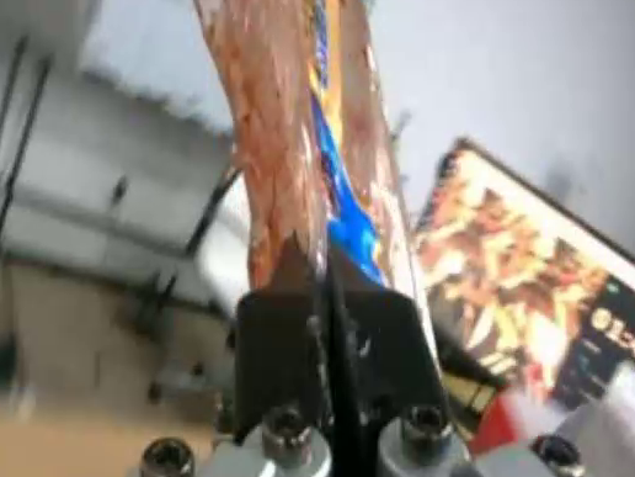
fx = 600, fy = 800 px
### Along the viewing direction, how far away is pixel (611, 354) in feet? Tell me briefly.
4.8 feet or so.

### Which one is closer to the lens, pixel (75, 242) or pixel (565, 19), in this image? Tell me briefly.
pixel (75, 242)

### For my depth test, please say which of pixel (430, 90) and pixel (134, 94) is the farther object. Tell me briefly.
Farther: pixel (430, 90)

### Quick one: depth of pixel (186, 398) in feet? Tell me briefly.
Its depth is about 8.9 feet.

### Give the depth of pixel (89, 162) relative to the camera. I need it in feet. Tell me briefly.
9.5 feet, roughly.

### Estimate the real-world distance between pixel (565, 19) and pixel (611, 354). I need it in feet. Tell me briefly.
Estimated: 10.7 feet.

